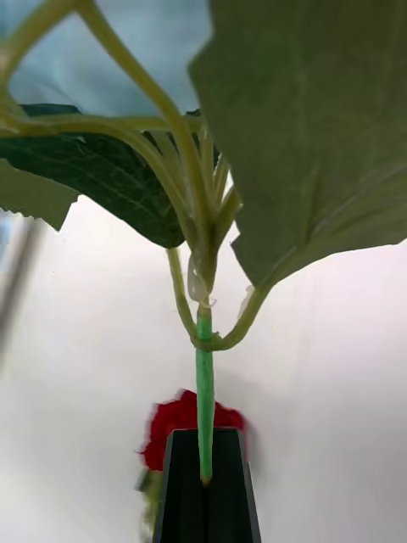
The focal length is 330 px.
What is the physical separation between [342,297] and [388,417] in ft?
0.303

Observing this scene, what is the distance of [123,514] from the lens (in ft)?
1.090

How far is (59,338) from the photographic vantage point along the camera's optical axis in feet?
1.464

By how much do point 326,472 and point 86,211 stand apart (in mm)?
420

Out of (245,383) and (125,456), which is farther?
(125,456)

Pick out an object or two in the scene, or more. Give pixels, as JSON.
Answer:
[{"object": "leaf", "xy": [313, 137]}, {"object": "green stem", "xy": [204, 381]}]

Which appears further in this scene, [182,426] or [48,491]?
[48,491]

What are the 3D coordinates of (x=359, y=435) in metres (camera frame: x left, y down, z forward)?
(-0.118, 0.120, 0.243)

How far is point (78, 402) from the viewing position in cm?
40.1

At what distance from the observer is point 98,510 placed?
349 millimetres

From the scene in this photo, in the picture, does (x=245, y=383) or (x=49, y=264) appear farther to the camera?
(x=49, y=264)

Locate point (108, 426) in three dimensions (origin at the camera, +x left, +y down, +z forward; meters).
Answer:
(0.101, 0.171, 0.368)

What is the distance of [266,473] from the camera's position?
0.886 ft

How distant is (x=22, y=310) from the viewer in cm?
50.6

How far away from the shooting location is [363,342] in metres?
0.256

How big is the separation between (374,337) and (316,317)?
1.78 inches

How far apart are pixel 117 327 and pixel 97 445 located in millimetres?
132

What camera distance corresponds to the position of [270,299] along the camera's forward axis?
0.303m
